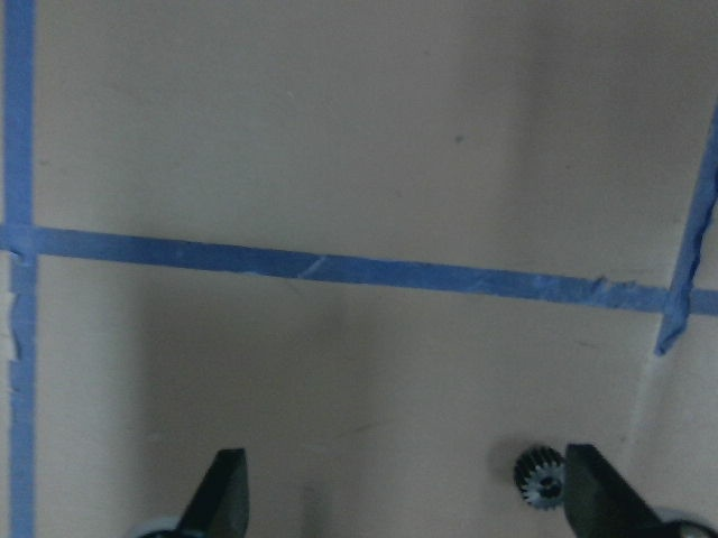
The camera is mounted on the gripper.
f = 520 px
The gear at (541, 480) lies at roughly 201 millimeters from the camera.
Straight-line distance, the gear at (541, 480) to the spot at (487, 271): 85 millimeters.
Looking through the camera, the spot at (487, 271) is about 188 millimeters away.
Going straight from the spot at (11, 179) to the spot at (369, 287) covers 128 millimeters.
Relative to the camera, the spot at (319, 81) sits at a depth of 172 millimeters.
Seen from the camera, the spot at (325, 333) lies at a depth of 191 millimeters.
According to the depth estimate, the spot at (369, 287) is 187 millimeters from the camera.
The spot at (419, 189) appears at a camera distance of 181 millimeters.
